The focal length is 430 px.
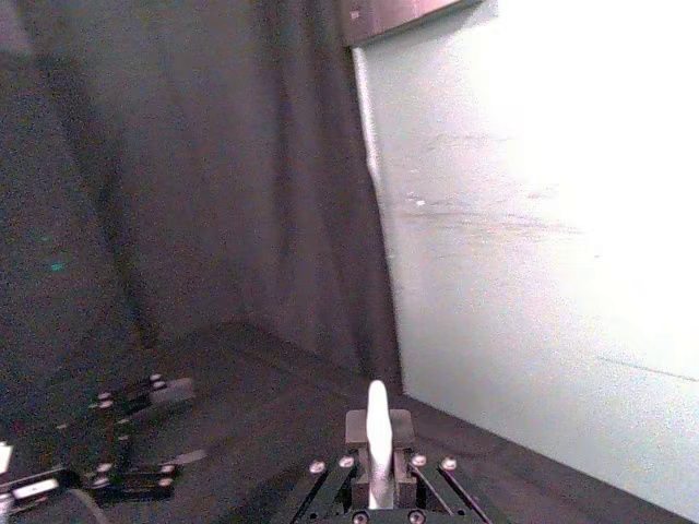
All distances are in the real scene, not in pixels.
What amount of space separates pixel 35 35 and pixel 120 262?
0.33 metres

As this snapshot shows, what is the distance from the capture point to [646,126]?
0.51 metres

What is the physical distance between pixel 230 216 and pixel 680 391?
2.387ft

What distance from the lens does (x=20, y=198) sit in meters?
0.59

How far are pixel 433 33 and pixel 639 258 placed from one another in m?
0.44

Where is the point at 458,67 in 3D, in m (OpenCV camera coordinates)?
(0.165, -0.296, 0.648)

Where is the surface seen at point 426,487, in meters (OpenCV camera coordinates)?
(0.022, 0.063, 0.119)

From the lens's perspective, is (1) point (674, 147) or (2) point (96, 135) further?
(2) point (96, 135)

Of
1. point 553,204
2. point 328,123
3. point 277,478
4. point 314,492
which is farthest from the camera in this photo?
point 328,123

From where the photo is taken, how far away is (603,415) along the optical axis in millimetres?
670

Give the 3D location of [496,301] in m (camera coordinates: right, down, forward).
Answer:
(0.254, 0.068, 0.740)

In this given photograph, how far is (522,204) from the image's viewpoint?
648 mm

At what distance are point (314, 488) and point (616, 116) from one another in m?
0.58

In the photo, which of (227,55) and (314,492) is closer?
(314,492)

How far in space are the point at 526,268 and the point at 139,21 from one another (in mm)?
695

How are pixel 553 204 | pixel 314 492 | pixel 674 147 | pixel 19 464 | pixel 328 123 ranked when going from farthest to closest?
pixel 328 123 → pixel 553 204 → pixel 674 147 → pixel 19 464 → pixel 314 492

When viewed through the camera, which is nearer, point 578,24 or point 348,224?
point 578,24

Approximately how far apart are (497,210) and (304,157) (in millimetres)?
348

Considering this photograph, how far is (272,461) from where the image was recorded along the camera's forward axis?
470 millimetres

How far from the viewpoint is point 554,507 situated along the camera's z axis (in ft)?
1.20

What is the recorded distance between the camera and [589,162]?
56.3cm

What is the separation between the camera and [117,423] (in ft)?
1.10

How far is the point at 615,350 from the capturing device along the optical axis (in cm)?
62.1
